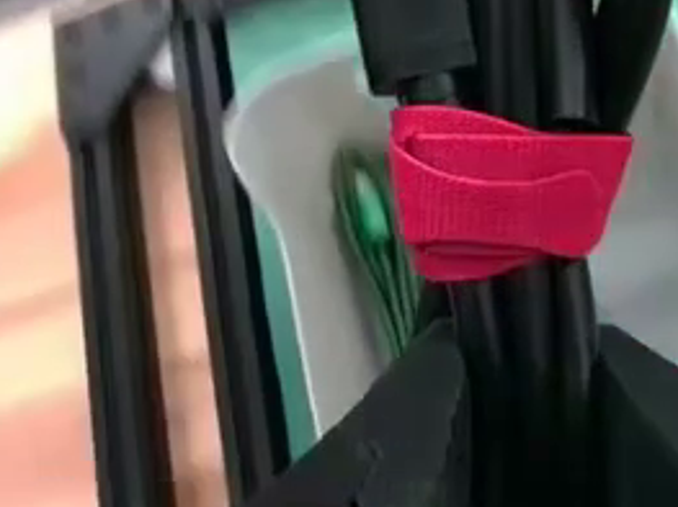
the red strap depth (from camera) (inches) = 3.5
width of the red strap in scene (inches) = 0.6
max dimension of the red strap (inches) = 0.9
